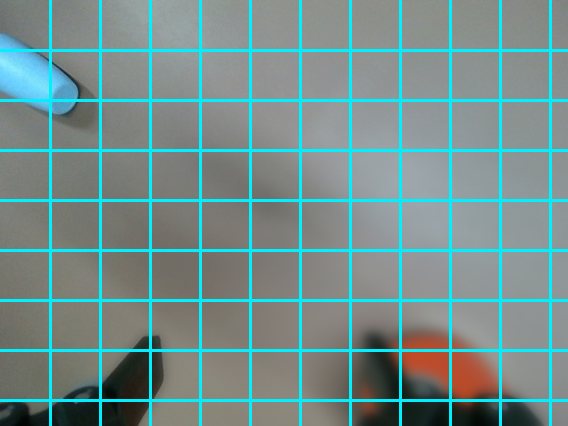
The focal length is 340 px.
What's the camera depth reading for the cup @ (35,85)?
0.475 m

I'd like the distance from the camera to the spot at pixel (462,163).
0.429 m

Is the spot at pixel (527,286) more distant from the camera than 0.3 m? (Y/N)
Y

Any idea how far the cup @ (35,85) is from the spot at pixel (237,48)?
0.288 m

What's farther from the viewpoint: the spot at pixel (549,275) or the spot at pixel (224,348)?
The spot at pixel (224,348)

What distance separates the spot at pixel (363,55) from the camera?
0.437 m

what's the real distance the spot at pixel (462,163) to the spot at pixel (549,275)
0.177 m

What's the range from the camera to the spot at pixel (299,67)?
0.455 m

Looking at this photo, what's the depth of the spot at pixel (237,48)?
0.467 m

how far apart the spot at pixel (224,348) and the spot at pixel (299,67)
0.422 m

